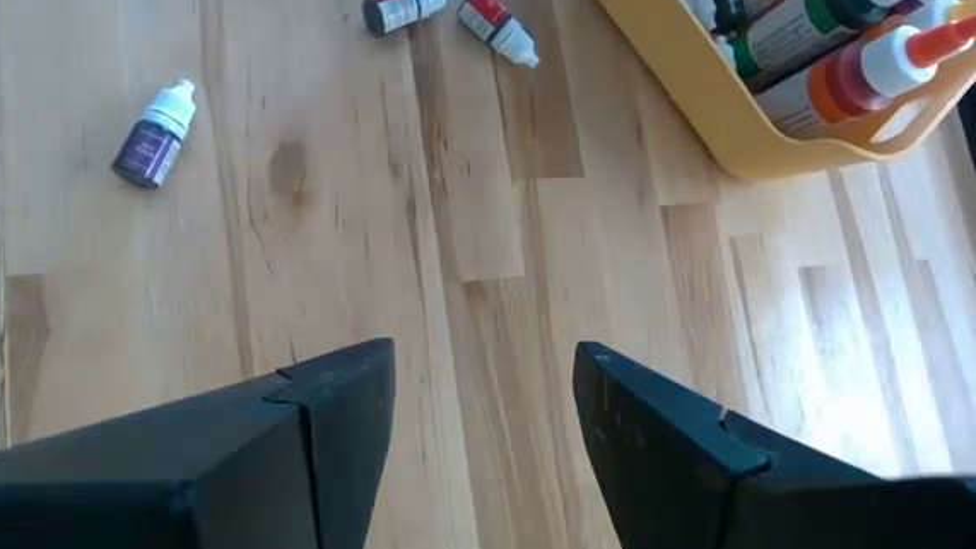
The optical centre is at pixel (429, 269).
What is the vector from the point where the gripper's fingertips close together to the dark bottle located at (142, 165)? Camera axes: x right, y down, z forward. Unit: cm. (-12.8, -5.9, 10.8)
